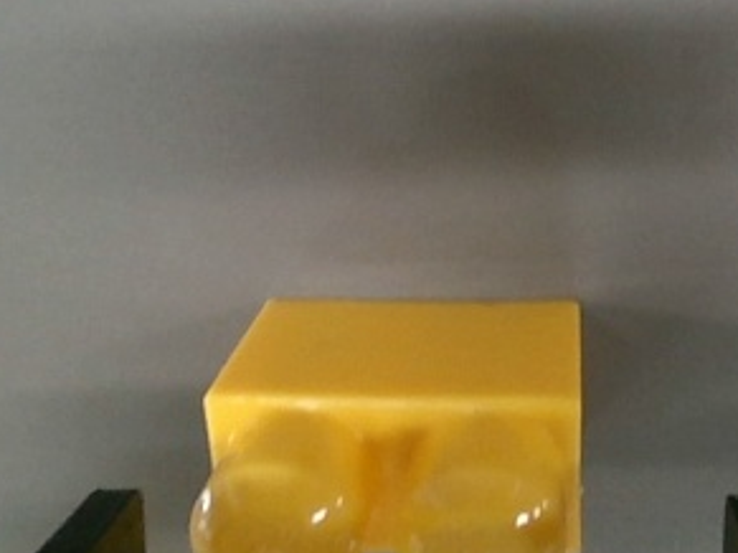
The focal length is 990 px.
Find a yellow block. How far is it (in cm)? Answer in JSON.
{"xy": [409, 427], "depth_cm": 15.8}
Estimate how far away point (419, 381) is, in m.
0.162
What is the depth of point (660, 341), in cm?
19.7
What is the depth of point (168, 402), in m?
0.205
